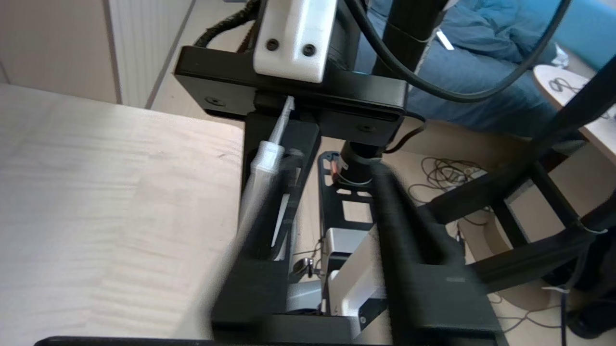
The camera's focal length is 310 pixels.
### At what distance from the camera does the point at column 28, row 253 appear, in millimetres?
282

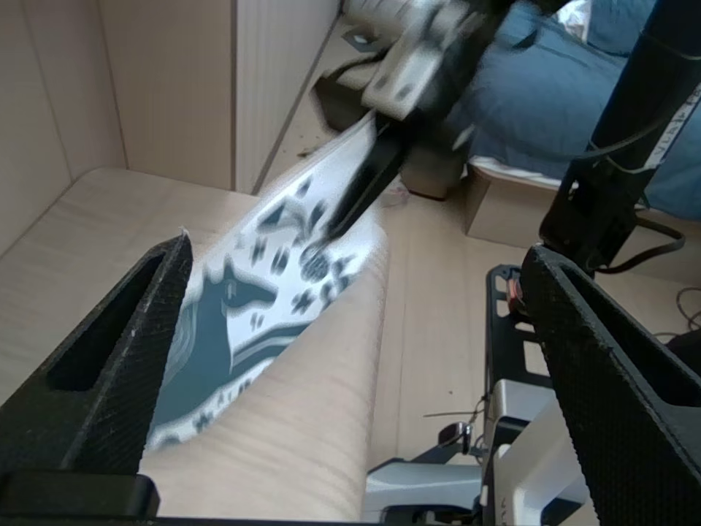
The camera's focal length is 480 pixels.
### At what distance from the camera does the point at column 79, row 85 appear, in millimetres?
448

